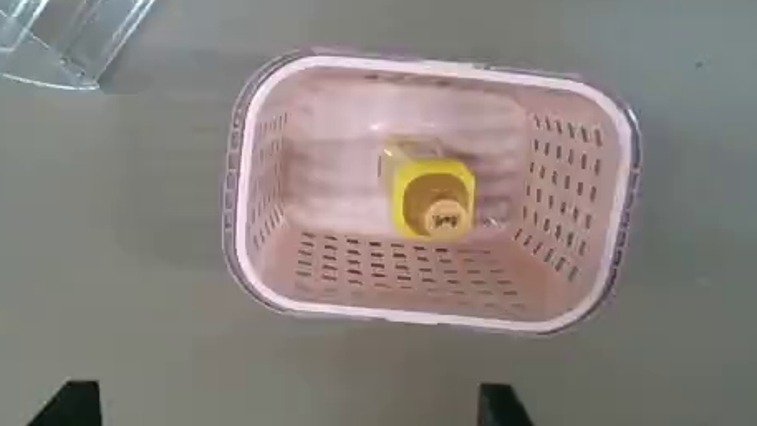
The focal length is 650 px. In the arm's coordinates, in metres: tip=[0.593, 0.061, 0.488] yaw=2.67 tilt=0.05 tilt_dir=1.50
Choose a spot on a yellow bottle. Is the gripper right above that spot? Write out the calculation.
Yellow bottle: at (429, 188)
Where the gripper would land: (317, 152)
Offset right in the image ≈ 0.081 m
Offset up in the image ≈ -0.004 m
Image right, in the arm's axes = (cos(yaw), sin(yaw)) = (cos(2.67), sin(2.67)) = (-0.891, 0.454)
Image up, in the arm's axes = (-sin(yaw), cos(yaw)) = (-0.454, -0.891)
Move = offset right × image right + offset up × image up = 0.081 × (-0.891, 0.454) + (-0.004) × (-0.454, -0.891) = (-0.070, 0.040) m
Target = tip + move = (0.593, 0.061) + (-0.070, 0.040) = (0.523, 0.101) m
Distance to move = √((-0.070)² + 0.040²) = 0.081 m
Lined up (within 0.02 m)? 0.081 ≥ 0.02, so no
